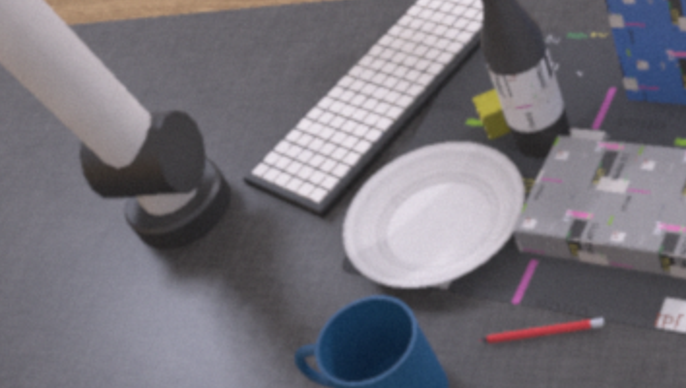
<question>Please tell me the depth of the pen at pixel (543,330) as seen from the camera. I need it in centimetres. Round it.</question>
<answer>The depth is 92 cm.</answer>
<question>Please tell me the depth of the bottle at pixel (518,61) as seen from the camera. I need it in centimetres. Round it.</question>
<answer>The depth is 98 cm.</answer>
<question>Please tell me the depth of the cube at pixel (491,115) as seen from the camera. I need it in centimetres. Round it.</question>
<answer>The depth is 109 cm.</answer>
<question>Please tell me the depth of the box at pixel (667,20) as seen from the camera. I need it in centimetres. Round it.</question>
<answer>The depth is 97 cm.</answer>
<question>Please tell me the depth of the spot at pixel (452,173) as seen from the camera. I need it in centimetres. Round it.</question>
<answer>The depth is 109 cm.</answer>
<question>Please tell me the depth of the spot at pixel (376,173) as seen from the camera. I need it in centimetres. Round it.</question>
<answer>The depth is 111 cm.</answer>
<question>Tell me the distance from the camera to the spot at pixel (440,270). I need it in centimetres. Round it.</question>
<answer>Close to 100 cm.</answer>
<question>Tell me how far into the scene the spot at pixel (444,68) sits, measured from the camera. I need it in centimetres. Round it.</question>
<answer>It's 120 cm away.</answer>
